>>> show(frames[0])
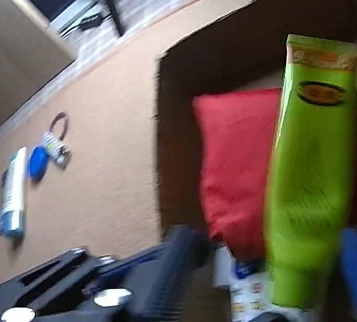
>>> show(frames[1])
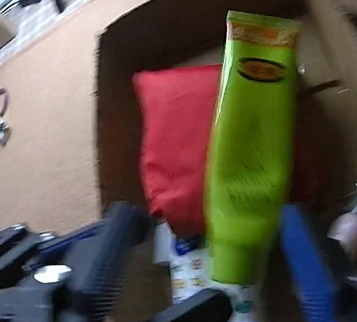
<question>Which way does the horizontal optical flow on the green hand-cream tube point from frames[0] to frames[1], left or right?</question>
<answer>left</answer>
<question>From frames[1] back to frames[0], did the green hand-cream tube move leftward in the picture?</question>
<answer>no</answer>
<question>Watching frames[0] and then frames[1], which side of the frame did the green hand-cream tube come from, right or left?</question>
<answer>right</answer>
